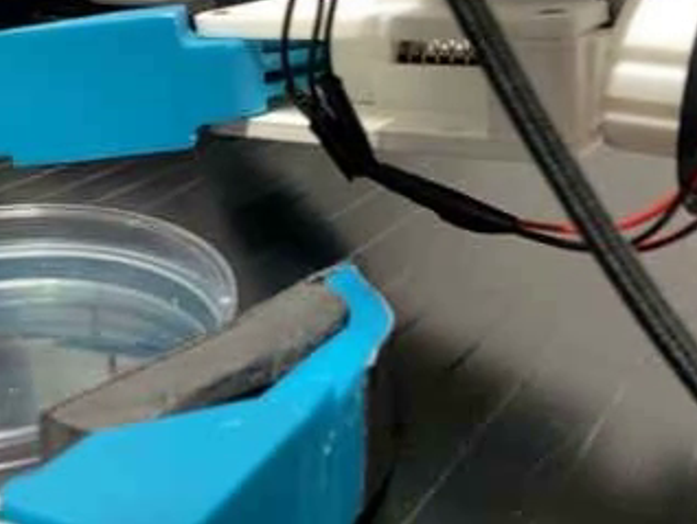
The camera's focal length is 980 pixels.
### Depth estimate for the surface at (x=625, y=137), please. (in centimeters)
20.7

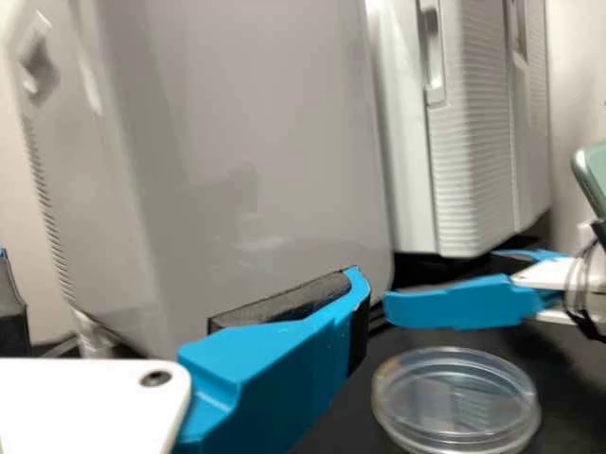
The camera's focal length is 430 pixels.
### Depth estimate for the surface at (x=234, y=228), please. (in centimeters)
32.7

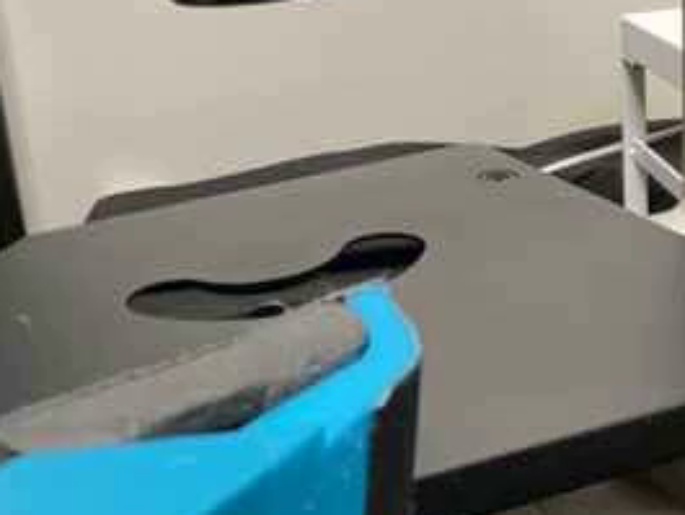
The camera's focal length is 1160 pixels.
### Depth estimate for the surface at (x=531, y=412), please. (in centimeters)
23.3

